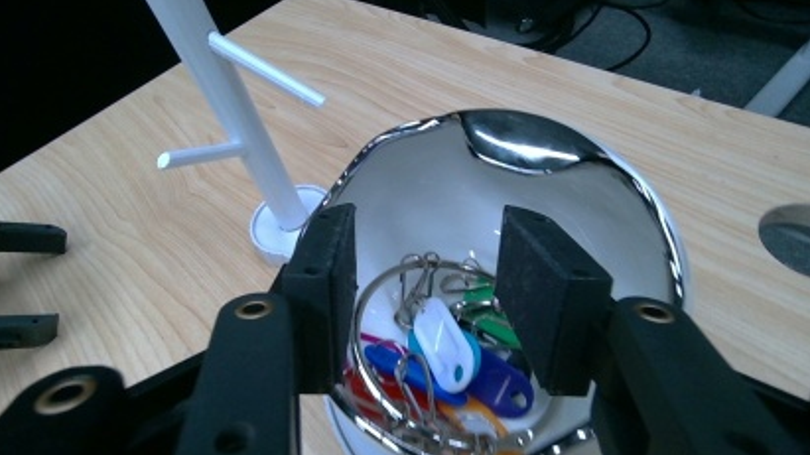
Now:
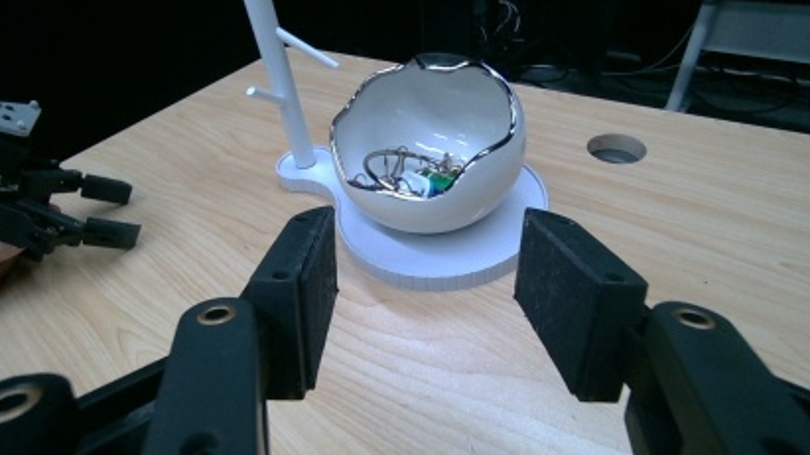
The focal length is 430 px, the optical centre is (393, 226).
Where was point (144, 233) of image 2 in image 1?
[72, 313]
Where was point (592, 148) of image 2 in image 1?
[763, 226]
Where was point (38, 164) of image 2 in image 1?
out of view
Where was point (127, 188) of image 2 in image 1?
[59, 235]
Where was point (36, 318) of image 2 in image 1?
out of view
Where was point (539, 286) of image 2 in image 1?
on the gripper
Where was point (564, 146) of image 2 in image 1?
[716, 225]
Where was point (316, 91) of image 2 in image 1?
[329, 71]
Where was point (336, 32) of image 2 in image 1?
out of view
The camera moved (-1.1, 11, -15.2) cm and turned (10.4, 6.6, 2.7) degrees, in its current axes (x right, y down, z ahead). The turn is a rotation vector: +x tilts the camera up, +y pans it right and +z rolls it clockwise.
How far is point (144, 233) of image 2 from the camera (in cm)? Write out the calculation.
Same point in image 1: (72, 313)
Lens distortion: small
Without the rotation = (72, 313) rotated by (-10.4, -6.6, -2.7) degrees = (-30, 432)
Shift in y = 432 − 233 = 199 px
Pixels from centre = 432 − 226 = 206 px
Depth = (focal length × move down − pixels from centre × move ahead) / shift = (430 × 11 − 206 × (-15.2)) / 199 = (4730 − (-3131.2)) / 199 = 7861.2 / 199 = 39.5 cm
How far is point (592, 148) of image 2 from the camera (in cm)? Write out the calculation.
Same point in image 1: (763, 226)
Lens distortion: small
Without the rotation = (763, 226) rotated by (-10.4, -6.6, -2.7) degrees = (689, 286)
Shift in y = 286 − 148 = 138 px
Pixels from centre = 286 − 226 = 60 px
Depth = (focal length × move down − pixels from centre × move ahead) / shift = (430 × 11 − 60 × (-15.2)) / 138 = (4730 − (-912)) / 138 = 5642 / 138 = 40.9 cm
